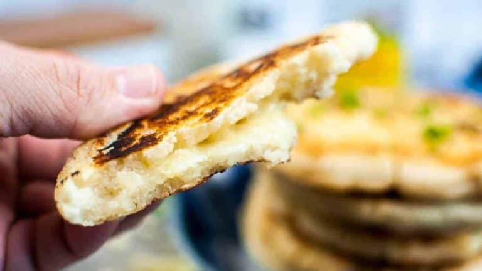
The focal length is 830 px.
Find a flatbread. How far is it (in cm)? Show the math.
Position in the image: (206, 127)
Opposite edges: (58, 207), (374, 34)
Apparent size = sqrt((374 - 58)^2 + (207 - 34)^2) = 360 px
Physical size: about 9.8 cm
Depth = focal length * physical size / apparent size = 830 * 9.8 / 360 = 22.6 cm
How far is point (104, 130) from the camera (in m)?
0.25
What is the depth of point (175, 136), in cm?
22.0
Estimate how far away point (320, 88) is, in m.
0.25
